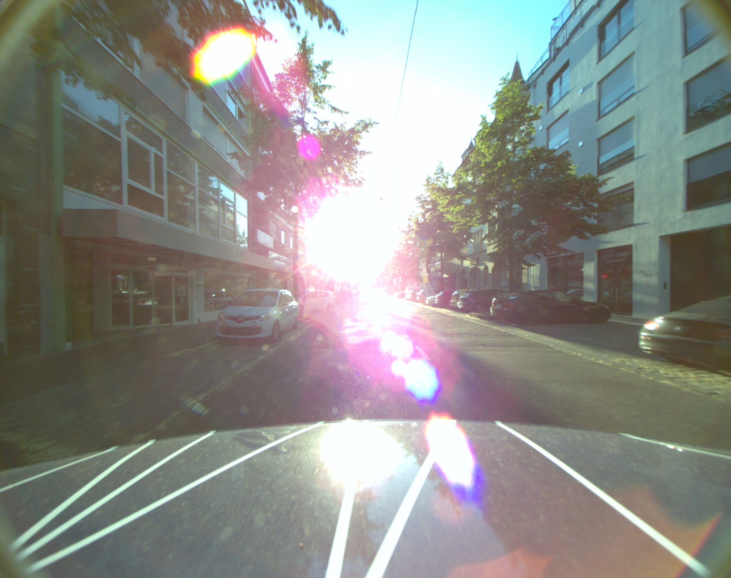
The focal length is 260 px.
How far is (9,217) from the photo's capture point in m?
4.95

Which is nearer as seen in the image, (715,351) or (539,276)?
(715,351)

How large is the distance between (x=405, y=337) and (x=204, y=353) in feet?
19.5

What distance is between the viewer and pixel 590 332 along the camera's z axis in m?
9.29

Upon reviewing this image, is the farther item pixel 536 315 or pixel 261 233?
pixel 261 233

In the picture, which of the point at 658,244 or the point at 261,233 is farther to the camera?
the point at 261,233

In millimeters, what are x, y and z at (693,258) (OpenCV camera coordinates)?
(12707, -1287, 10002)

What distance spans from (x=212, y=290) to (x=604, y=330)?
1886 centimetres

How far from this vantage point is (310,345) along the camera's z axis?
25.4 feet

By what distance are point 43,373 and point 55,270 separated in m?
2.26

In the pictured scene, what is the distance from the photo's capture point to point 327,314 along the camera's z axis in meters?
16.8

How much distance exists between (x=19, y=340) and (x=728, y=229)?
66.0 feet

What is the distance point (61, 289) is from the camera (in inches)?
225

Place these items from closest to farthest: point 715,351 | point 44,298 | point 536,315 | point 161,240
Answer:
point 715,351
point 44,298
point 161,240
point 536,315

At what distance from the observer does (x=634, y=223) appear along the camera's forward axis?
38.2 ft

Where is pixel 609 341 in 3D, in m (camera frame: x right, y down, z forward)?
(7.32, 1.50, 7.73)

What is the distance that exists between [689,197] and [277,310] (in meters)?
15.9

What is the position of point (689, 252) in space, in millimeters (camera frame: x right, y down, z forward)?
(12750, -1546, 10142)

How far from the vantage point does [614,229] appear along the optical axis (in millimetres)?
12841

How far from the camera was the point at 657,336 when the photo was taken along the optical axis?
4765 mm

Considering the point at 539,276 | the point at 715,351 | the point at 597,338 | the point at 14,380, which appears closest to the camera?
the point at 715,351

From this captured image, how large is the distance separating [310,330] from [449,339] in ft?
17.8

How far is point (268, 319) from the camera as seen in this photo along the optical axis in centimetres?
720
